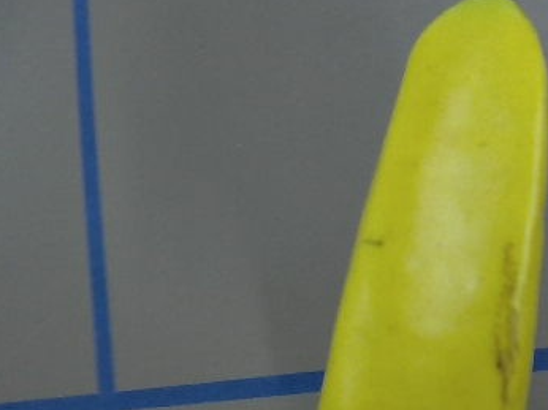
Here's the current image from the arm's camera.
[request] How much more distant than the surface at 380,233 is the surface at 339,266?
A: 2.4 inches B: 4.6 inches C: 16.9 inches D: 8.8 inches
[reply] D
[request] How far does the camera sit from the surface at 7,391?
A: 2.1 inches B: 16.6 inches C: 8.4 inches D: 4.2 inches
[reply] B
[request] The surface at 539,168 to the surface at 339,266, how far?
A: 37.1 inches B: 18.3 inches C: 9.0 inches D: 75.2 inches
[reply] C
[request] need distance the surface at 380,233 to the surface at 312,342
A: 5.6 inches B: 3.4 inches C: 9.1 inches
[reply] C
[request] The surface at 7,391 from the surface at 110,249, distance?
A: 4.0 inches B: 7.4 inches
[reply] A
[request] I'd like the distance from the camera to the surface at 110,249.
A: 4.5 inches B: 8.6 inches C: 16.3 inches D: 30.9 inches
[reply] C
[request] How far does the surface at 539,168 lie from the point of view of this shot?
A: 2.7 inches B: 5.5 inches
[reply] B
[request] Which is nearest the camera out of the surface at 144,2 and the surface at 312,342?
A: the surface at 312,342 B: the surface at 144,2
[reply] A
